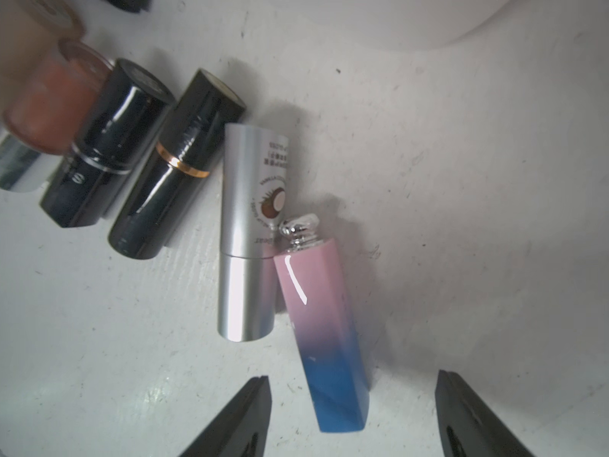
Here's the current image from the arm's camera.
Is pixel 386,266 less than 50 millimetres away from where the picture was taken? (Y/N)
N

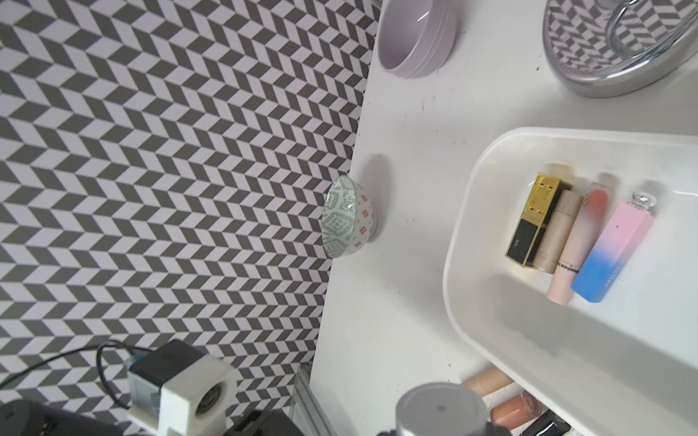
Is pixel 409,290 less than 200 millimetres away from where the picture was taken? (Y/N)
N

